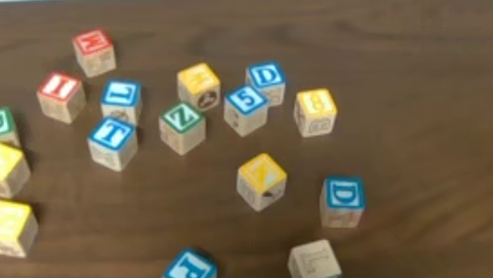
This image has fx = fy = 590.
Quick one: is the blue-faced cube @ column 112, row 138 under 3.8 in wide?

Yep

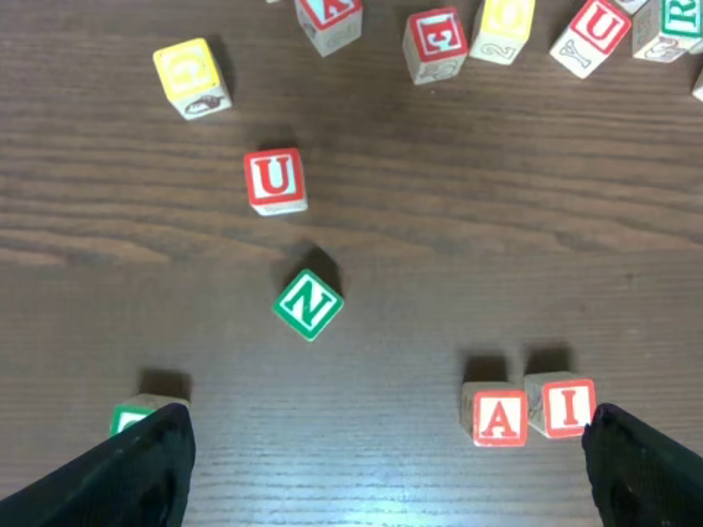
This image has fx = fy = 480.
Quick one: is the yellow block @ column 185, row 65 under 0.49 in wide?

Nope

